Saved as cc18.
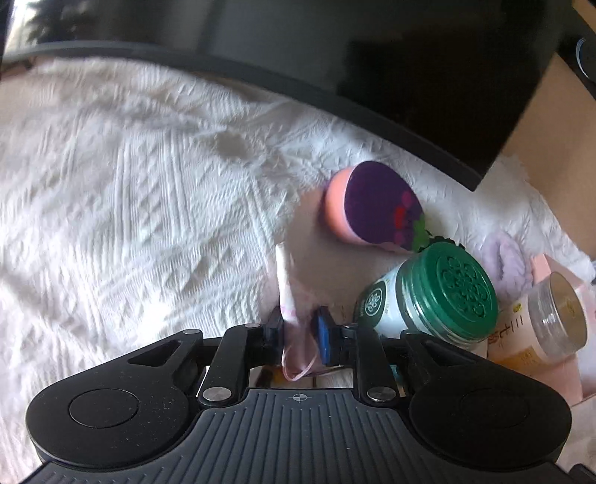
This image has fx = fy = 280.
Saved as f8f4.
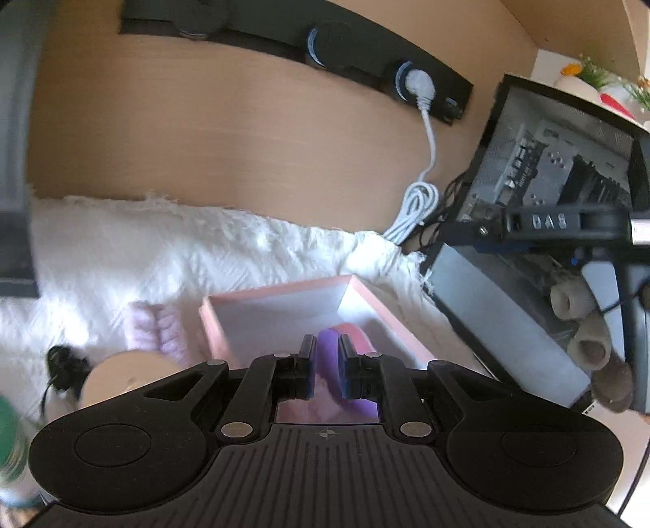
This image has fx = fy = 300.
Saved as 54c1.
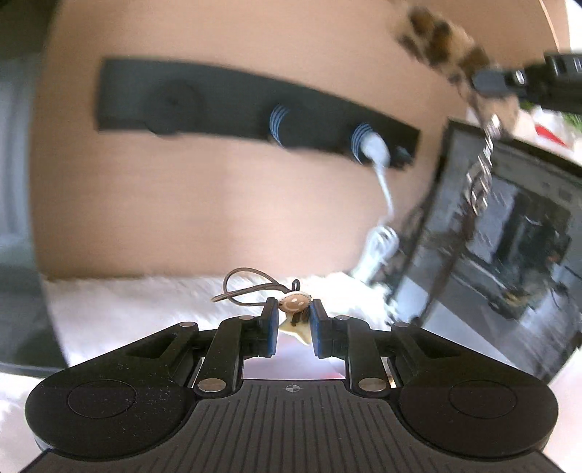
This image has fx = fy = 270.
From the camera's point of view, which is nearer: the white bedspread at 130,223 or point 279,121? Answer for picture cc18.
the white bedspread at 130,223

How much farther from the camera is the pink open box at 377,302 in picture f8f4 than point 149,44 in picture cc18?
0.169 metres

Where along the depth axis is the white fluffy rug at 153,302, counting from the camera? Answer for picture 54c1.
0.299 metres

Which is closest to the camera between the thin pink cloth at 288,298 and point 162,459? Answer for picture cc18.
point 162,459

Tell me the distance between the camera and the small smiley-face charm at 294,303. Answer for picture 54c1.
0.137 metres

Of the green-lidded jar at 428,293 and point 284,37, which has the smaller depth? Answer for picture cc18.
the green-lidded jar at 428,293

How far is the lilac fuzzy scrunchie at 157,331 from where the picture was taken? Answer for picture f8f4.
0.227 metres

